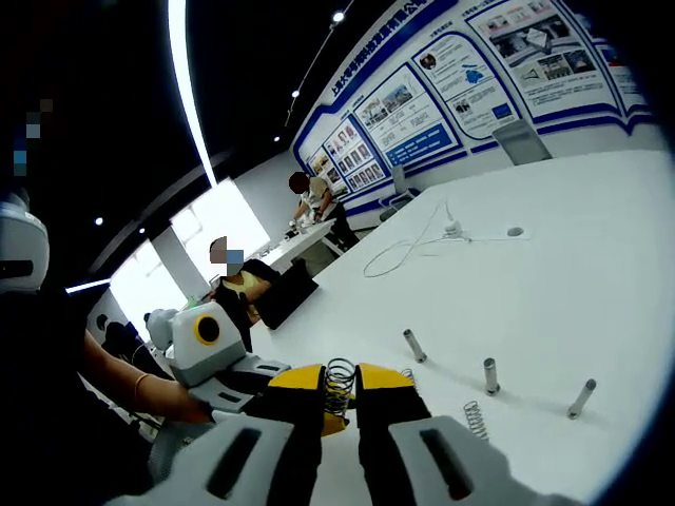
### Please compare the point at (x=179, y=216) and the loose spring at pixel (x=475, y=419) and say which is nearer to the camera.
The loose spring at pixel (x=475, y=419).

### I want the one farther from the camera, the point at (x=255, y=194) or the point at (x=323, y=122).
The point at (x=255, y=194).

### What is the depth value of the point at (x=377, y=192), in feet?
11.5 feet.

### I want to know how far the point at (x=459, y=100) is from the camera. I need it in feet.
4.8 feet.

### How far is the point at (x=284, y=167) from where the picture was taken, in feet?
16.1 feet.

